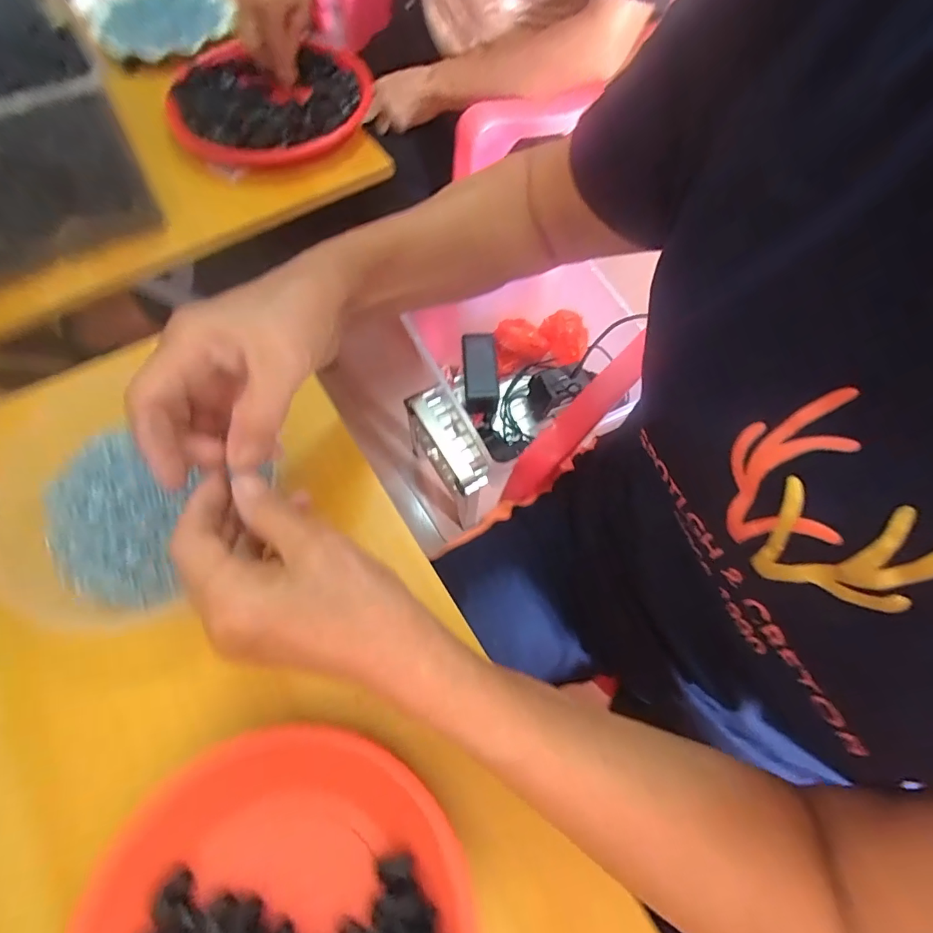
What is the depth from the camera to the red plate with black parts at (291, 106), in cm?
58.7
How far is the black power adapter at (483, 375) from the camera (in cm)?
75.6
